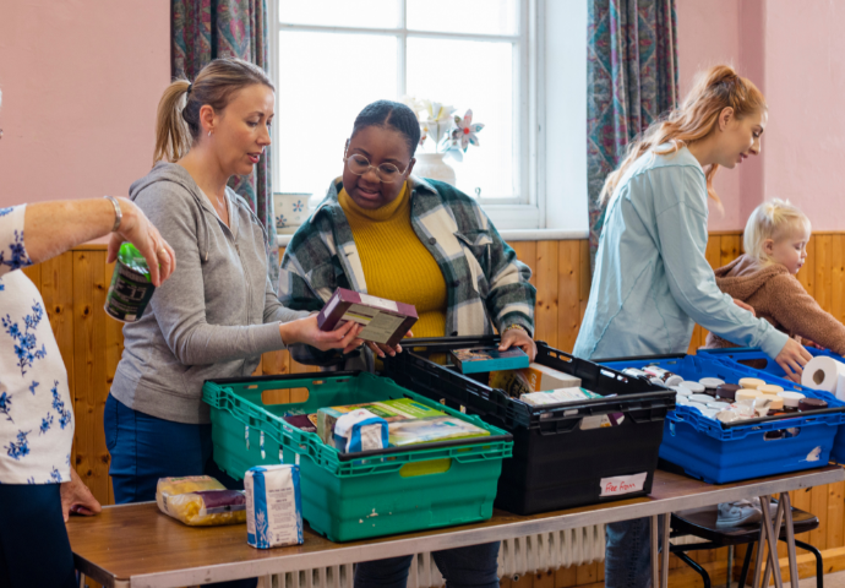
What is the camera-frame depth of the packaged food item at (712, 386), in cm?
177.8
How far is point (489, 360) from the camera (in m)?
1.691
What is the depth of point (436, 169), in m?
2.973
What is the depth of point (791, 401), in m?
1.612
